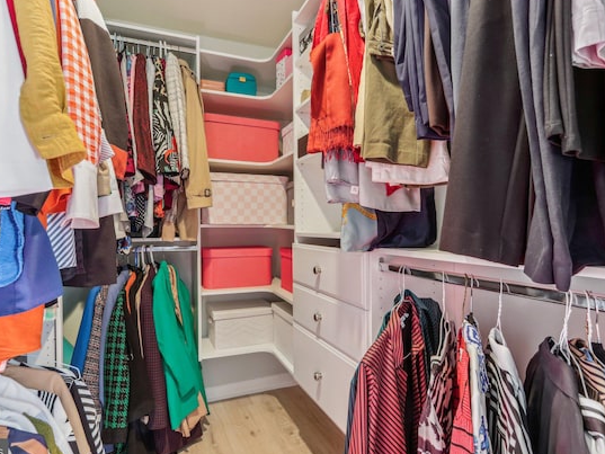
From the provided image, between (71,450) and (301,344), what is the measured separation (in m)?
0.85

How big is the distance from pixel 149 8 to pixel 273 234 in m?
1.47

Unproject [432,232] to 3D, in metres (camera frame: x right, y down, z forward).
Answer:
(0.43, 0.02, 1.10)

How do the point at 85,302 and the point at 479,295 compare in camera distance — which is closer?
the point at 479,295

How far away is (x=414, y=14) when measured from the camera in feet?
2.20

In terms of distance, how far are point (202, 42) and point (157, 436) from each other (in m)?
2.19

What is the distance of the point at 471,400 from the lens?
0.61 metres

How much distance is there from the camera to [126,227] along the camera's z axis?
4.90ft

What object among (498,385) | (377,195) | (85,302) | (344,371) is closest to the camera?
(498,385)

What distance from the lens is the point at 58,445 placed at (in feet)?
2.50

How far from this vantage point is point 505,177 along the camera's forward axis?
52 centimetres

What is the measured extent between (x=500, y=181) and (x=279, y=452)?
1.57 m

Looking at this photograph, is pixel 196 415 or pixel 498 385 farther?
pixel 196 415

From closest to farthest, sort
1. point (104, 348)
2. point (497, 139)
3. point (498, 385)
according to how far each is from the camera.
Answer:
point (497, 139), point (498, 385), point (104, 348)

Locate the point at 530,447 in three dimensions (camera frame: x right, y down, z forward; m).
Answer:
(0.37, 0.36, 0.55)

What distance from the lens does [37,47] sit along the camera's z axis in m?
0.49

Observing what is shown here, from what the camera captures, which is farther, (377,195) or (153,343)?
(153,343)

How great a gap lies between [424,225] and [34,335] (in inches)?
40.5

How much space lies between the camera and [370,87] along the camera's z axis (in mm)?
773

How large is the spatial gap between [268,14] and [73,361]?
6.61 feet

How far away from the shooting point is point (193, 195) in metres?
1.58

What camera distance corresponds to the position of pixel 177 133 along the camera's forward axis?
156 centimetres

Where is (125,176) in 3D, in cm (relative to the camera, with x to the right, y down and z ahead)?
(-74, -21, 134)
